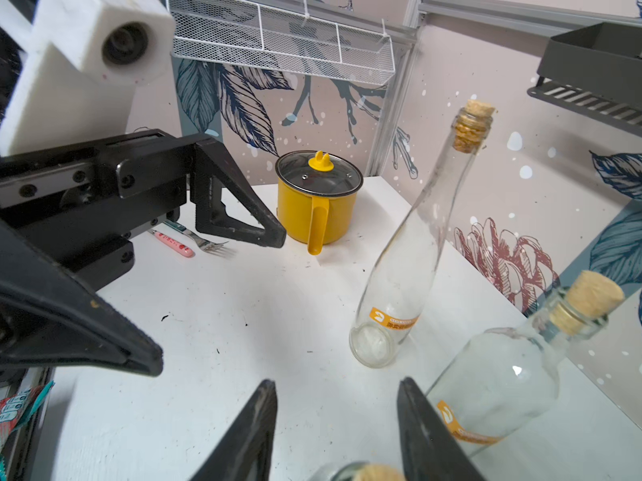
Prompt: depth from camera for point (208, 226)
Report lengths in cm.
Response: about 20.3 centimeters

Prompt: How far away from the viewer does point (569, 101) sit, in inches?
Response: about 12.3 inches

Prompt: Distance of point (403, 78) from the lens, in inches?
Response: about 28.1 inches

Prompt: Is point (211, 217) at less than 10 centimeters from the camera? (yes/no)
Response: no

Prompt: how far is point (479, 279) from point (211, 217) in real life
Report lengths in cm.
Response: about 56.1 centimeters

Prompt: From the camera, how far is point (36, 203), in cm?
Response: about 13.0 centimeters

